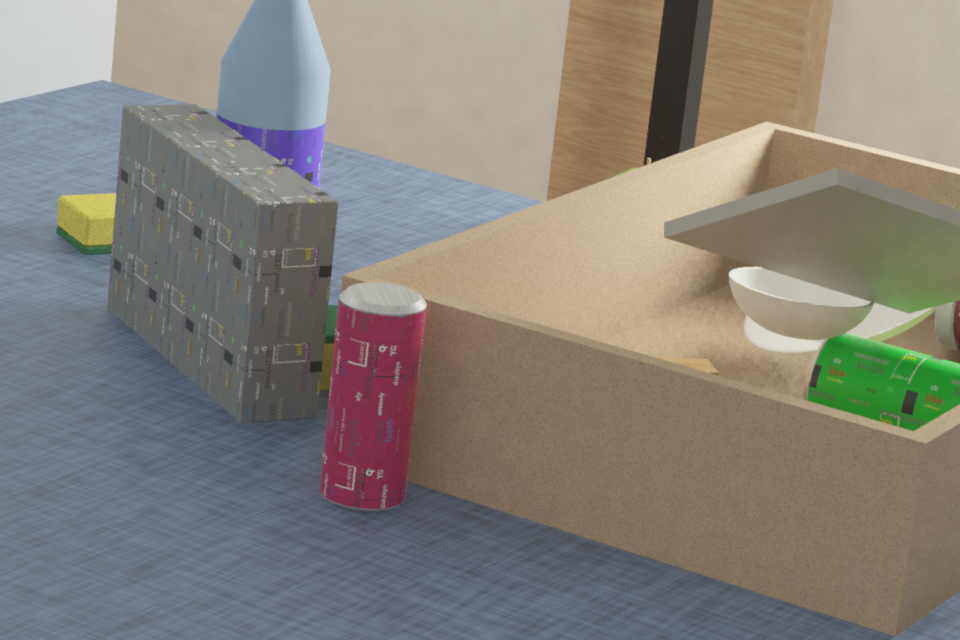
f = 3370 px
Question: Camera-to-box @ [222, 261] range? Tell me briefly.
Answer: The box @ [222, 261] appears at a camera distance of 2.20 m.

Question: What's the straight distance from the box @ [222, 261] over to the tray @ [839, 238]? Use a full sentence.
Answer: The actual distance between the box @ [222, 261] and the tray @ [839, 238] is close to 0.40 m.

Question: Estimate the real-world distance between the can @ [372, 397] and the bowl @ [795, 305]. Tell me briefly.
Answer: The can @ [372, 397] and the bowl @ [795, 305] are 0.34 m apart.

